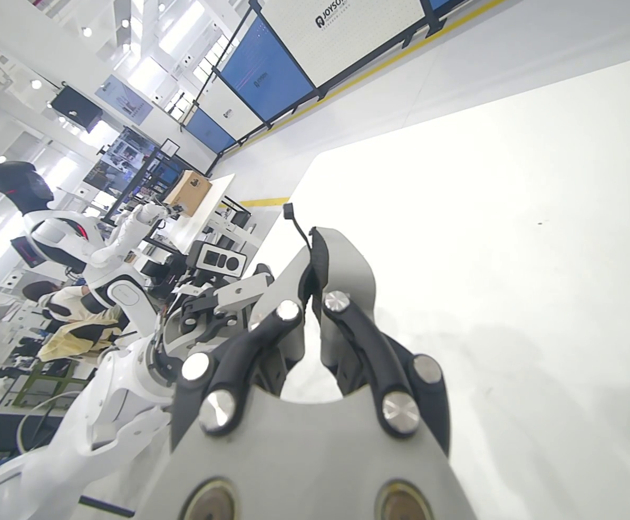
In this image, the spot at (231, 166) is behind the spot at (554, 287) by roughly 365 cm.
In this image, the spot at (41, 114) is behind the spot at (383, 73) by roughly 181 cm.
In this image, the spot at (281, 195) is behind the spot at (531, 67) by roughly 111 cm.
